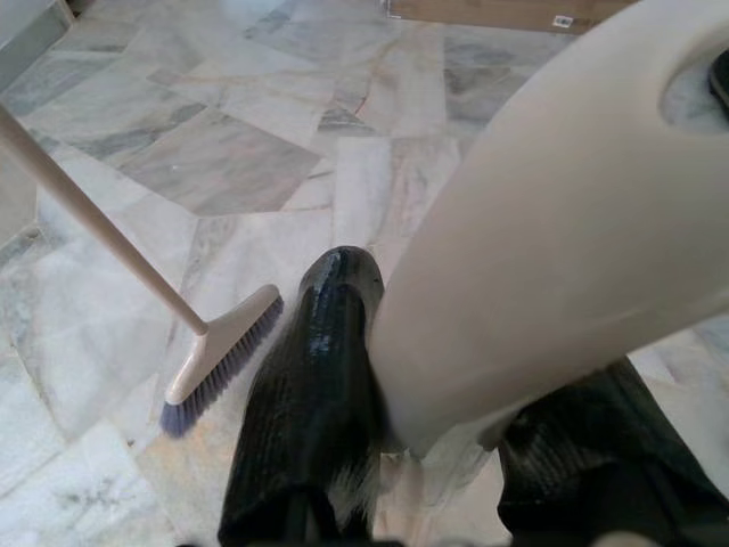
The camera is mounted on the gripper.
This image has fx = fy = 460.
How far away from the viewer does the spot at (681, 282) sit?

60 mm

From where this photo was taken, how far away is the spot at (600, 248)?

64 mm

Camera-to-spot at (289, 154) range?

1104 mm

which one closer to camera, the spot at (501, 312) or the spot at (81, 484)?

The spot at (501, 312)

